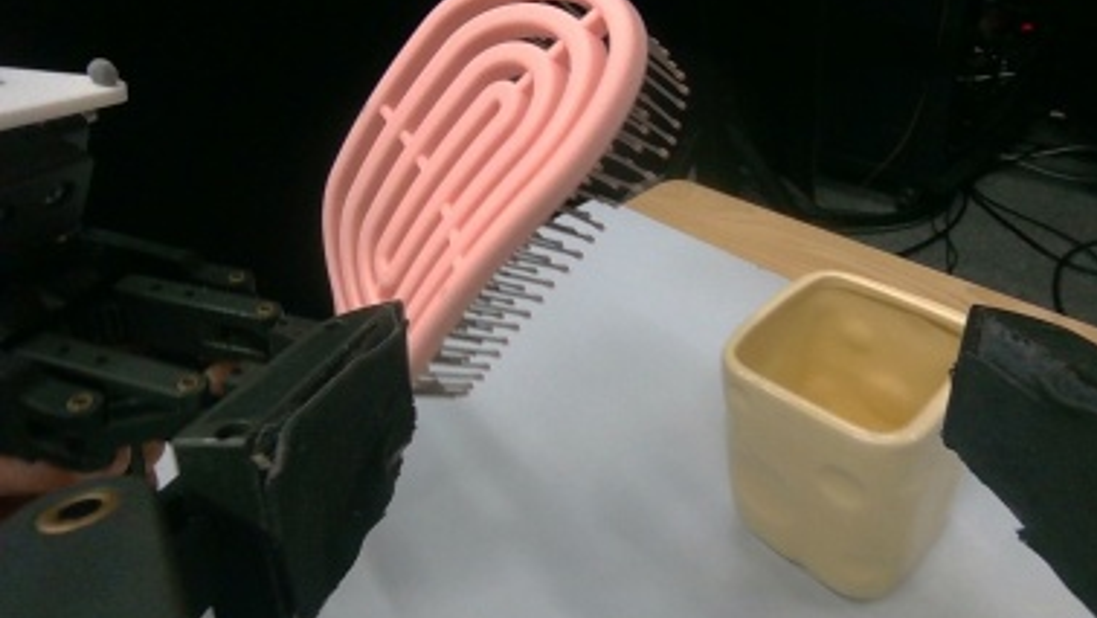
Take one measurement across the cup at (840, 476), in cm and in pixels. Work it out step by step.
True size ≈ 13.5 cm
Edge pixels: (838, 590), (844, 273)
Size in pixels = √((844 - 838)² + (590 - 273)²) = 317 px
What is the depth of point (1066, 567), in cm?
7.4
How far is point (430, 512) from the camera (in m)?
0.350
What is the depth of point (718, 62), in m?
1.416
